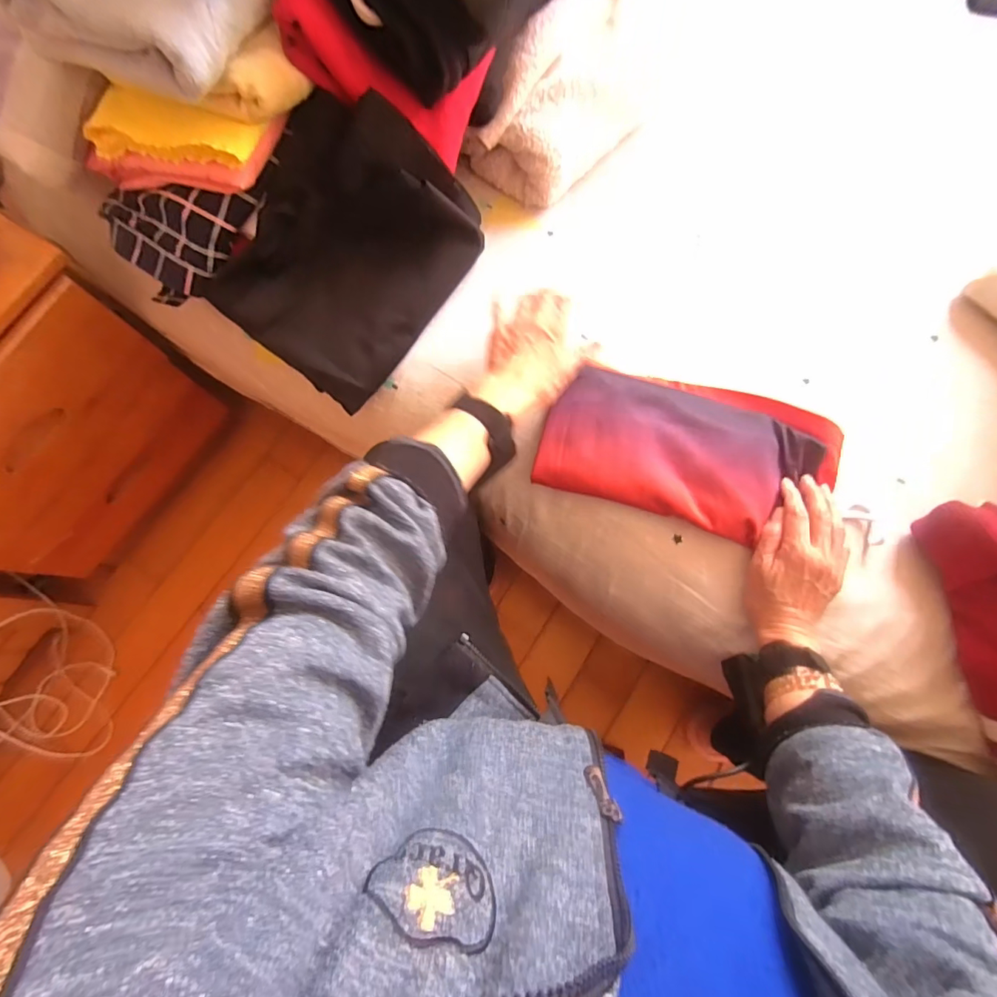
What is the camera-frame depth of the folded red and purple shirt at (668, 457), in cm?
51.3
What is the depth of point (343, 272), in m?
0.442
